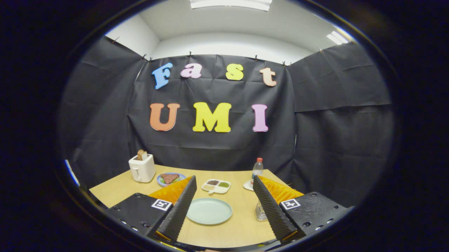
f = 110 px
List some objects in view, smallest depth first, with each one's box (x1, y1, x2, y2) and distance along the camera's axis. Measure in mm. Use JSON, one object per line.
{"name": "white toaster", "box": [128, 154, 155, 182], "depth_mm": 467}
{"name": "white divided sauce dish", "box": [201, 179, 231, 194], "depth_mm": 551}
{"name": "steak", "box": [160, 174, 179, 184], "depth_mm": 561}
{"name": "bottle with red cap", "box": [250, 158, 263, 188], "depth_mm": 581}
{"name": "colorful foam letter", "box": [149, 103, 180, 131], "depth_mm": 919}
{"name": "colorful foam letter", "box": [152, 63, 173, 90], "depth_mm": 943}
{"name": "colorful foam letter", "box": [181, 63, 202, 79], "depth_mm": 1019}
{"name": "colorful foam letter", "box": [193, 102, 232, 132], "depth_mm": 1053}
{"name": "colorful foam letter", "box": [252, 104, 268, 132], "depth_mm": 1090}
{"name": "colorful foam letter", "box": [226, 64, 244, 80], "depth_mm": 1099}
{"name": "colorful foam letter", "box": [260, 68, 277, 86], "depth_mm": 1145}

